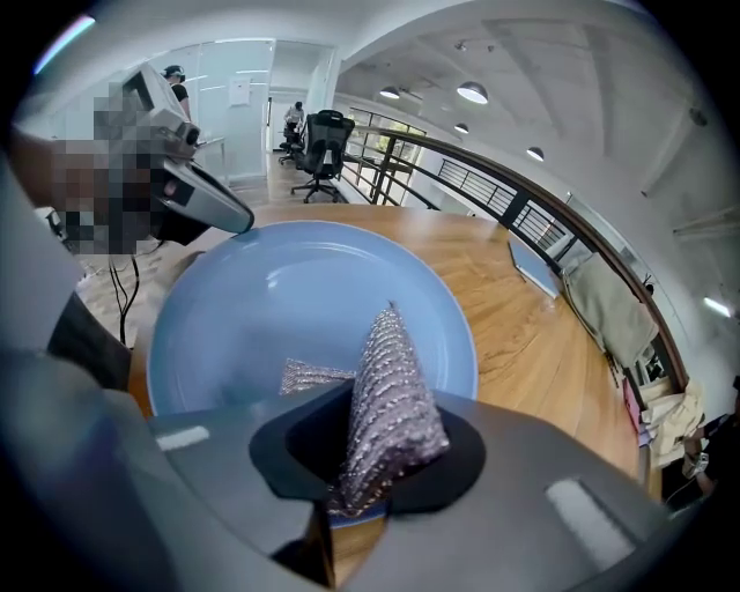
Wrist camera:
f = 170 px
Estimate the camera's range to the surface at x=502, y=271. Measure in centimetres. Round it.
The z-distance from the camera to the surface at x=502, y=271 is 31cm.
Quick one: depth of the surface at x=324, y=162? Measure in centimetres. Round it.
The camera is separated from the surface at x=324, y=162 by 163cm.
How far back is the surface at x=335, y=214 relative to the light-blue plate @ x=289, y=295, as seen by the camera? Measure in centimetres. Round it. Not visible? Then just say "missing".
Relative to the camera, the surface at x=335, y=214 is deeper than the light-blue plate @ x=289, y=295 by 13cm.
